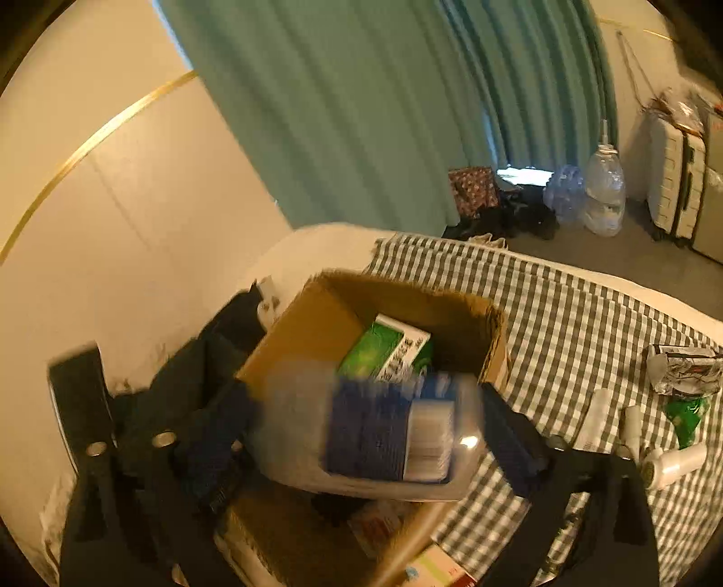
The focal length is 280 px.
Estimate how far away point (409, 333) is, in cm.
28.2
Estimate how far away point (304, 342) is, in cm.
29.4
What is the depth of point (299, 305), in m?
0.291
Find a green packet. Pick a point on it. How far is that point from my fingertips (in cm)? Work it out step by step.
Where the fingertips would meet: pixel (363, 379), depth ≈ 12.9 cm
Green packet: pixel (392, 351), depth ≈ 27.9 cm
Forward = object depth − fingertip depth = 27.9 − 12.9 = 15.0 cm
Right of the fingertips ≈ 3.1 cm
Down from the fingertips ≈ 1.3 cm
Straight-line distance = √(forward² + right² + down²) = √(15.0² + 3.1² + 1.3²) = 15.4 cm
